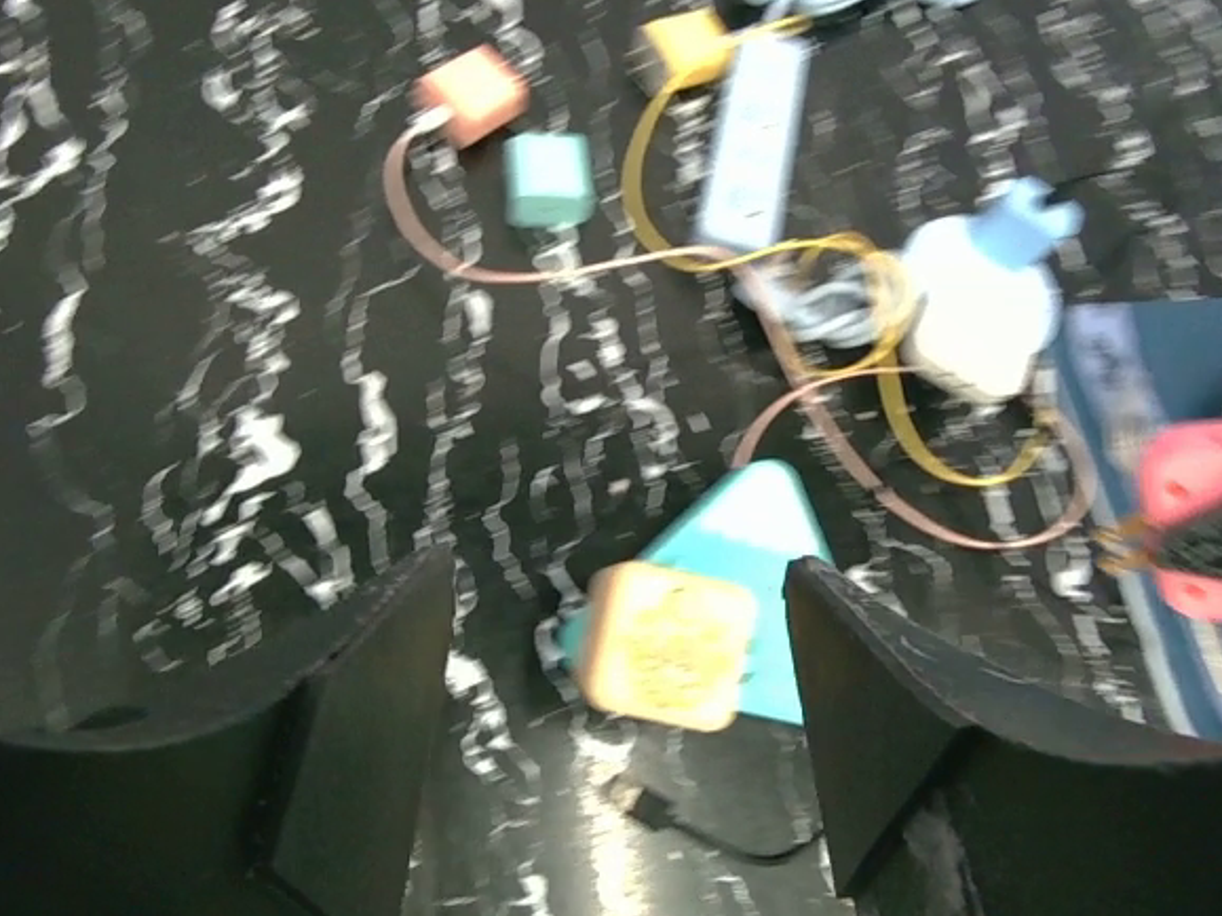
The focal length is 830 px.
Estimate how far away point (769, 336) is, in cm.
48.0
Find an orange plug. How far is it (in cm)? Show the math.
Pixel: (486, 96)
Endpoints: (451, 59), (493, 132)
Size in the image = √((493 − 451)² + (132 − 59)²) = 84 px
Physical size ≈ 4.5 cm
Distance = focal length × physical size / size in the image = 830 × 4.5 / 84 = 44.5 cm
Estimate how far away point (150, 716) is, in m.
0.071
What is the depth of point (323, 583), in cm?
37.6
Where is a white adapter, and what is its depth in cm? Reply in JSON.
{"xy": [986, 296], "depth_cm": 47.7}
